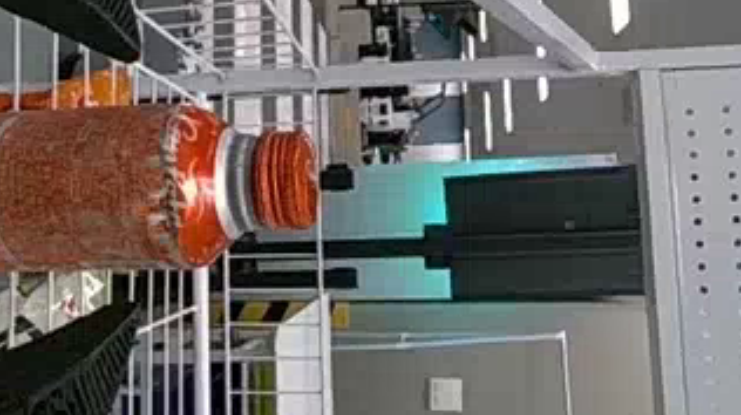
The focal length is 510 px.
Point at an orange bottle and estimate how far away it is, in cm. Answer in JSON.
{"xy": [118, 188], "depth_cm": 17.1}
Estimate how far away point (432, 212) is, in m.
2.03
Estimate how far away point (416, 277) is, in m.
2.03
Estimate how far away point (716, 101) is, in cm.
36.3
